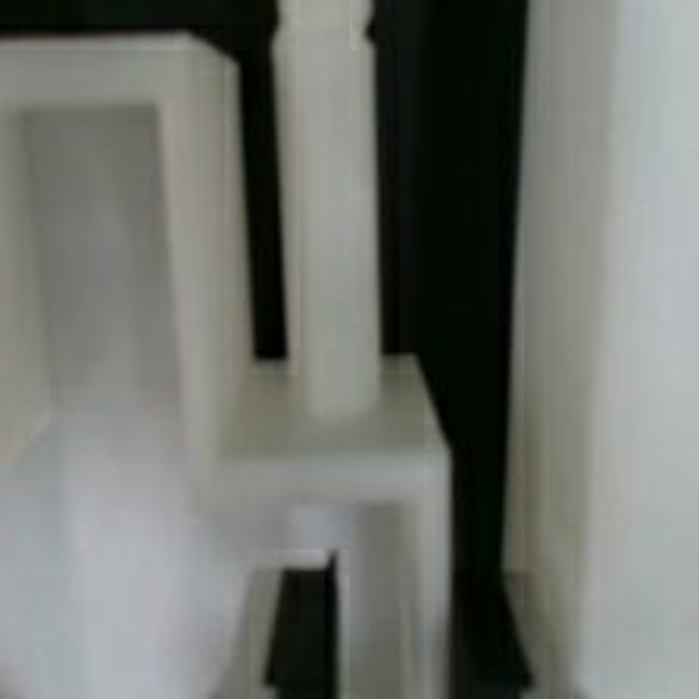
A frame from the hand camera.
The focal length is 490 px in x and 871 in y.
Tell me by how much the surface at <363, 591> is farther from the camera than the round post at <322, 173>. 2.7 cm
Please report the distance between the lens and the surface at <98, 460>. 9.2 cm
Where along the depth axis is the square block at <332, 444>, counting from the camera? 6.9 cm
